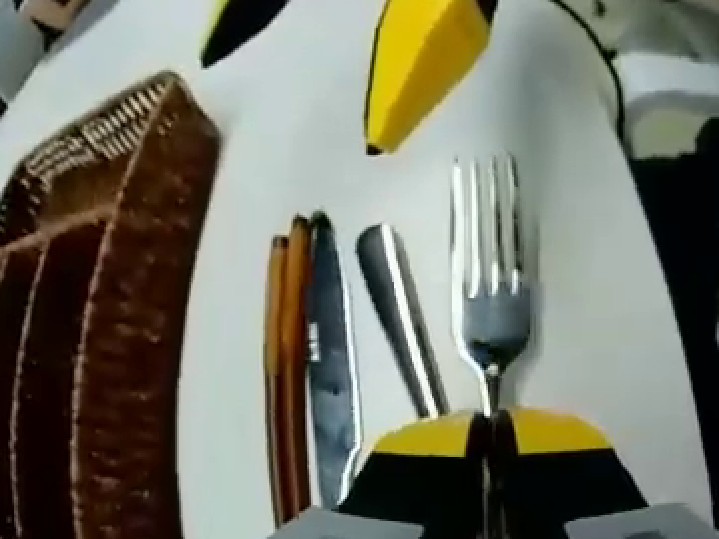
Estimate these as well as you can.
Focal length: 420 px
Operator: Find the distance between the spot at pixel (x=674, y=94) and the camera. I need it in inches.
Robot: Roughly 9.9 inches.
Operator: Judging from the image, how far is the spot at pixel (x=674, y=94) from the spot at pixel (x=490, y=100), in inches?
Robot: Roughly 8.3 inches.
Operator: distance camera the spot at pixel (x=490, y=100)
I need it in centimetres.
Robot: It's roughly 18.5 centimetres from the lens.
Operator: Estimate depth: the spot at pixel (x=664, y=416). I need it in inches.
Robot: Approximately 4.1 inches.
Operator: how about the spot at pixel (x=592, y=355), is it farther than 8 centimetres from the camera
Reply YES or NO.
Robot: YES
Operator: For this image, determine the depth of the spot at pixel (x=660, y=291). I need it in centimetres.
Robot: That's 12.1 centimetres.
